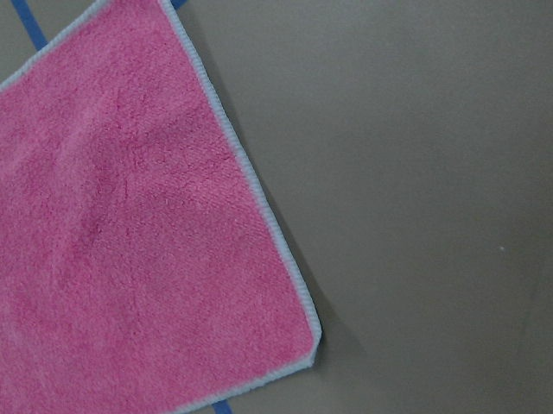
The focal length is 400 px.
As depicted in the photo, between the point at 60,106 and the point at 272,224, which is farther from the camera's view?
the point at 60,106

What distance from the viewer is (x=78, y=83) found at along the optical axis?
256mm

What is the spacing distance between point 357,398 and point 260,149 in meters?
0.14

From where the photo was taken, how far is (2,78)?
0.907 feet

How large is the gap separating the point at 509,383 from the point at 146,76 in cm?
24.9

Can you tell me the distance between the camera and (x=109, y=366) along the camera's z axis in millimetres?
248

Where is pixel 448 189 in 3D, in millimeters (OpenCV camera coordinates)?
(81, -8, 187)

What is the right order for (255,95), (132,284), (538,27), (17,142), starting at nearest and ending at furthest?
(538,27) → (255,95) → (132,284) → (17,142)

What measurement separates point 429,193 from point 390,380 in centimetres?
9.4

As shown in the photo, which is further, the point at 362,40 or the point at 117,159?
the point at 117,159

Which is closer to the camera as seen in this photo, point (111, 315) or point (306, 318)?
point (306, 318)

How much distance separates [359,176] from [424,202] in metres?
0.03

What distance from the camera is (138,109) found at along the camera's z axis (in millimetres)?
240

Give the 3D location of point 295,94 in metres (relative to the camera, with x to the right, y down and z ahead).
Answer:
(0.010, -0.059, 0.210)

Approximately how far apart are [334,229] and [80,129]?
0.17 m

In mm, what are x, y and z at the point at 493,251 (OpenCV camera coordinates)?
(99, 21, 181)

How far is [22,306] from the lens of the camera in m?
0.27

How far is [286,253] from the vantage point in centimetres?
21.0

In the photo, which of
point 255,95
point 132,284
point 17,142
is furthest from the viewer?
point 17,142

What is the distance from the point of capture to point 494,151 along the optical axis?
181mm

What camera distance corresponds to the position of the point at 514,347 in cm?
17.9

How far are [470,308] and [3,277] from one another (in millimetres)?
296

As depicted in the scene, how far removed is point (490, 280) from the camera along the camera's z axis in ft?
0.60
